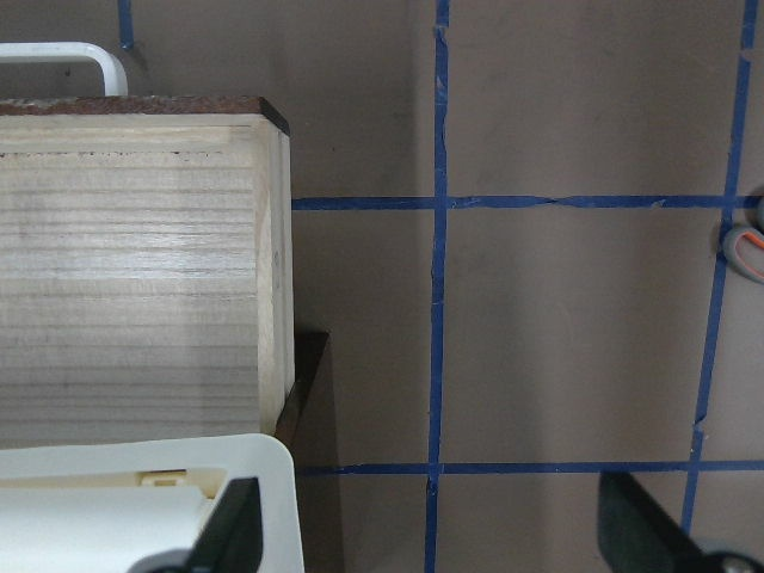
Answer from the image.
TCP lateral offset to the scissors at pixel (x=738, y=233): Right by 276 millimetres.
the scissors at pixel (x=738, y=233) forward distance from tips along the gripper's pointing direction: 302 millimetres.
